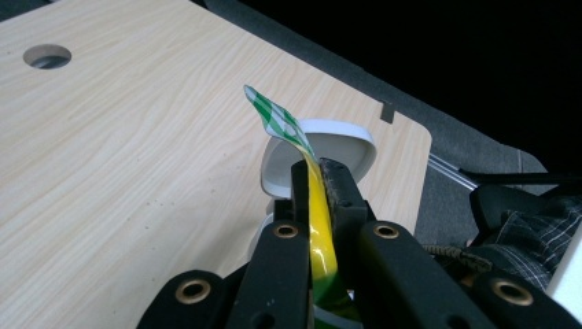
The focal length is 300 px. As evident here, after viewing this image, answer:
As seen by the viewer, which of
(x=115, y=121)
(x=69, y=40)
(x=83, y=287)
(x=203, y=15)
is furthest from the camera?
(x=203, y=15)

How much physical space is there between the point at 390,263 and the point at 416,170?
0.412m

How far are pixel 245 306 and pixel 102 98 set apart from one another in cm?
40.0

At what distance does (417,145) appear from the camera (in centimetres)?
46.7

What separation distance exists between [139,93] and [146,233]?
0.629ft

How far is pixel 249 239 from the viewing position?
1.029 feet

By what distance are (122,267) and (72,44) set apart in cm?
32.3

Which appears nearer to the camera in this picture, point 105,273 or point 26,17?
point 105,273

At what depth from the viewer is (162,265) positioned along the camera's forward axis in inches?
10.93

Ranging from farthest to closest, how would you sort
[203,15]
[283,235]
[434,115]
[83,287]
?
[434,115]
[203,15]
[83,287]
[283,235]

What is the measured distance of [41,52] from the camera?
382mm

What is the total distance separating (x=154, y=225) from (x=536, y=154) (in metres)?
1.493

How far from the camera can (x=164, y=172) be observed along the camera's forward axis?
0.331 meters

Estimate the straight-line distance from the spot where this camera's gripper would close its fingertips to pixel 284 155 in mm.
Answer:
82

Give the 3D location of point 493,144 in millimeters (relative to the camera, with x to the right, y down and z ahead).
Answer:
(1072, -106, 1568)

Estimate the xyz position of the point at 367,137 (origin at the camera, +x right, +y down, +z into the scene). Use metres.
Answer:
(0.048, -0.017, 0.187)

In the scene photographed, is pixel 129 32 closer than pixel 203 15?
Yes

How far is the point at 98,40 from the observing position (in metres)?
0.416

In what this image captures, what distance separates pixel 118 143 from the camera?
0.336 m

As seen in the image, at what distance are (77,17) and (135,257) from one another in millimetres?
378

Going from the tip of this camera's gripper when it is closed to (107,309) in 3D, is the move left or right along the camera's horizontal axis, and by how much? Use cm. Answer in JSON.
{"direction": "left", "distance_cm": 16.4}

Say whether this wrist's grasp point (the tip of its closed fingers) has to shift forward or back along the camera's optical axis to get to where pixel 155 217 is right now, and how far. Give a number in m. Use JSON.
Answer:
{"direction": "forward", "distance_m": 0.187}

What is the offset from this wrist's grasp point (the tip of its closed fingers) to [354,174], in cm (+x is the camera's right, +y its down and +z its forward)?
(3.7, 0.0, 10.7)

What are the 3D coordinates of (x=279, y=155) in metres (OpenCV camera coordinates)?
(-0.008, -0.006, 0.193)

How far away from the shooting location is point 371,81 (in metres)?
1.581

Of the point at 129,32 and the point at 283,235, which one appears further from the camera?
the point at 129,32

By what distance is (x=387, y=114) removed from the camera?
1.609 ft
